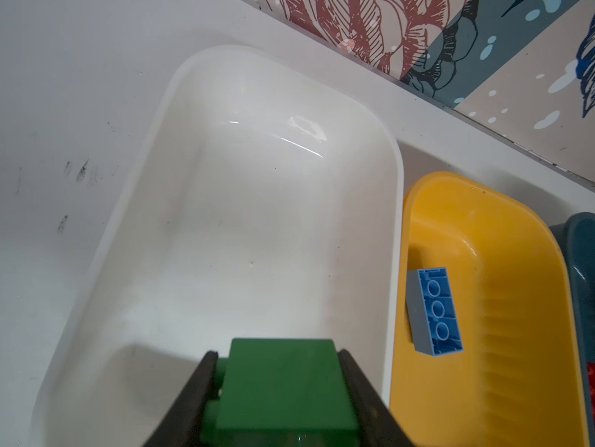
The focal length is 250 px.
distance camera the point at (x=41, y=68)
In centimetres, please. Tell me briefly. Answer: About 17.0 cm from the camera.
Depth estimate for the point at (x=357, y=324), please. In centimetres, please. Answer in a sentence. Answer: The point at (x=357, y=324) sits about 17.7 cm away.
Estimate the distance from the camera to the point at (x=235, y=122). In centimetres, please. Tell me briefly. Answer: About 21.0 cm from the camera.
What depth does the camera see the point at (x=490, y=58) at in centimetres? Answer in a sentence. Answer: It's about 30.7 cm away.
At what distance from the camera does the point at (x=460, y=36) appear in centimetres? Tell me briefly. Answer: Depth: 29.1 cm.
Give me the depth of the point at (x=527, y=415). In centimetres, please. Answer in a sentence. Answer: That's 22.0 cm.
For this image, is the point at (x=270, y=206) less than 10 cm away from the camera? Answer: No.
